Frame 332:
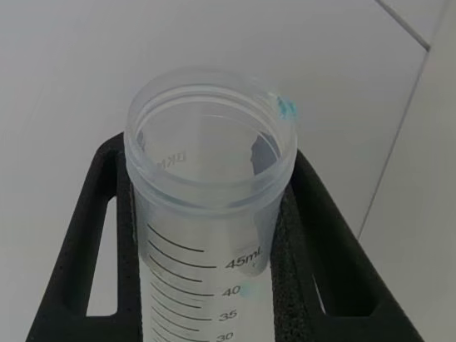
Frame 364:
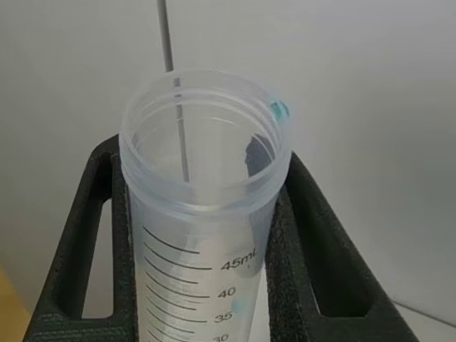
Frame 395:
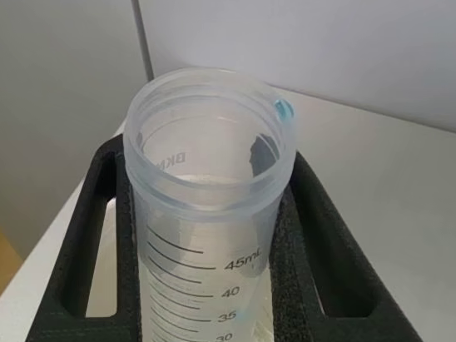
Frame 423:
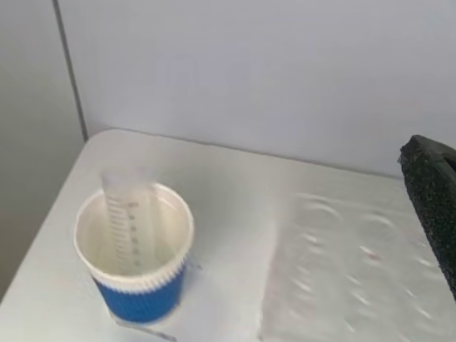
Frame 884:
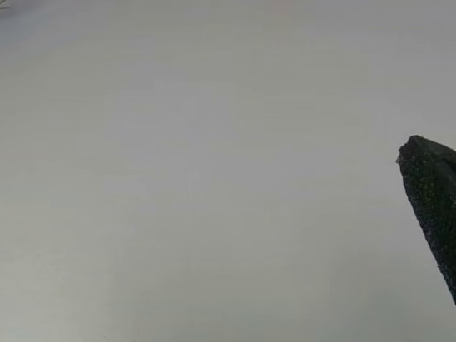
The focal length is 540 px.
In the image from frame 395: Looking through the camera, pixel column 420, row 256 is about 0.267 metres away.
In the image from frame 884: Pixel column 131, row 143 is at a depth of 0.333 metres.
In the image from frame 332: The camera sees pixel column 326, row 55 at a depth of 0.436 metres.
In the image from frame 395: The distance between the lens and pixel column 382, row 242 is 0.278 metres.
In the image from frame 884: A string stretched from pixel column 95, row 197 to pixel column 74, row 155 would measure 0.043 metres.
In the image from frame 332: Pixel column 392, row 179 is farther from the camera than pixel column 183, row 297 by 0.377 metres.
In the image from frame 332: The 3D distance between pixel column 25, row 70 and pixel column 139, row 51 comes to 0.076 metres.
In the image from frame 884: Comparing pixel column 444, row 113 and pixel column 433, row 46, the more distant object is pixel column 433, row 46.
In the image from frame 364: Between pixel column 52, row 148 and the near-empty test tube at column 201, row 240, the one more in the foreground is the near-empty test tube at column 201, row 240.
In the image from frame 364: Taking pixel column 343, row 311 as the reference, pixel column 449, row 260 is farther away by 0.247 metres.
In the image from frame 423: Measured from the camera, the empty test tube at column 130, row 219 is 0.383 metres away.
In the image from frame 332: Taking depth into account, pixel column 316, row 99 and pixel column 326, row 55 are 0.037 metres apart.
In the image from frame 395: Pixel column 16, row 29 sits 0.419 metres from the camera.
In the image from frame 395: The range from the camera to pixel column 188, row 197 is 0.098 metres.
